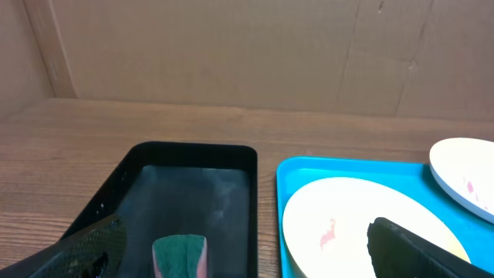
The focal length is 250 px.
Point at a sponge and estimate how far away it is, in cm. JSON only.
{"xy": [181, 249], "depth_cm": 23.9}
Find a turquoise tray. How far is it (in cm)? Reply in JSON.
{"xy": [407, 177], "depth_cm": 39.2}
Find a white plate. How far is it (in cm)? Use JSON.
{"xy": [333, 208], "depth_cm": 32.5}
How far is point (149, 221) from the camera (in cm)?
30.4
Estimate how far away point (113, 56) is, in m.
0.581
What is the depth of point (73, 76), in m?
0.611
